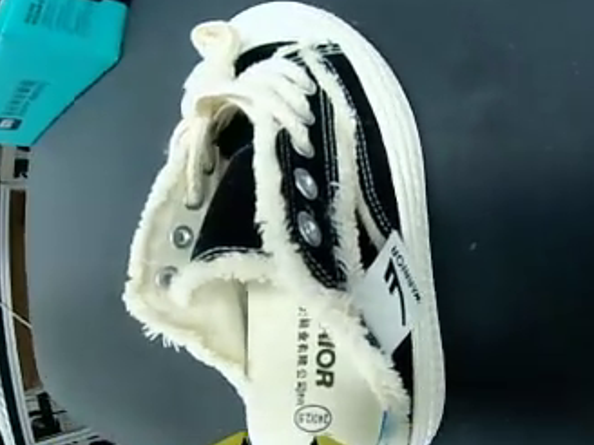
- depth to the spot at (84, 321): 39 centimetres
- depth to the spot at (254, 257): 11 centimetres
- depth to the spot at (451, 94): 17 centimetres
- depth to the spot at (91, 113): 41 centimetres
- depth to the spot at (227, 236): 12 centimetres
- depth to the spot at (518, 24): 15 centimetres
